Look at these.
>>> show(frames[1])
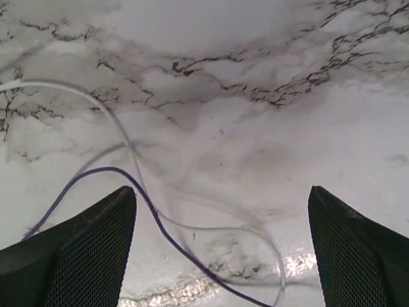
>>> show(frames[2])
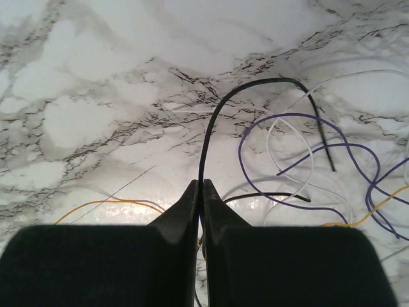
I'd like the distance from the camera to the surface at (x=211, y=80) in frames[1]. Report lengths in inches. 7.0
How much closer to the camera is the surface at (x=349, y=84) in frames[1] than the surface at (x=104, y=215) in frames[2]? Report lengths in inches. 2.5
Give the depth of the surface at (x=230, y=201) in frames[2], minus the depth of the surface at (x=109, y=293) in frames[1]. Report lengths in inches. 4.0
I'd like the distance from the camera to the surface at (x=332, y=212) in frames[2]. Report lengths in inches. 8.5
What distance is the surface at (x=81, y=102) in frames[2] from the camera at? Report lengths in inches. 7.9
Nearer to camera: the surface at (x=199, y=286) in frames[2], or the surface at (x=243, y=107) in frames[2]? surface at (x=199, y=286) in frames[2]
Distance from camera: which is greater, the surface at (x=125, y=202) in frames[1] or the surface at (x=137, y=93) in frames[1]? surface at (x=137, y=93) in frames[1]
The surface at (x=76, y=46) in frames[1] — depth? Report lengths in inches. 7.0
